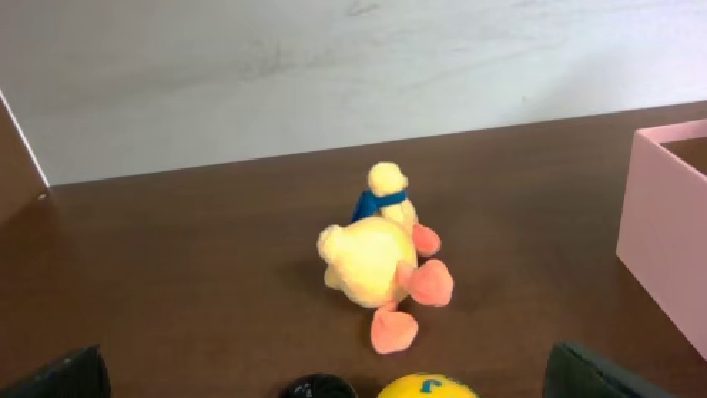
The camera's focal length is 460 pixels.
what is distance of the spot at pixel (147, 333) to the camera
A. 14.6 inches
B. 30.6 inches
A.
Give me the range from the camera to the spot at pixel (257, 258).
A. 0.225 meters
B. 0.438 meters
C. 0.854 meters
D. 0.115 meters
B.
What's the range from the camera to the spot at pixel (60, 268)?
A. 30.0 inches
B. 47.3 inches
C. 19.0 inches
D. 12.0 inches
C.
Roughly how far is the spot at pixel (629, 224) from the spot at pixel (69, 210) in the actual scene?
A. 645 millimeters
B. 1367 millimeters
A.
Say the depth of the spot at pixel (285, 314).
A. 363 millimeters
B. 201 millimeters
A.
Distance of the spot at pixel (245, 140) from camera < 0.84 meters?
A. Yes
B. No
A.
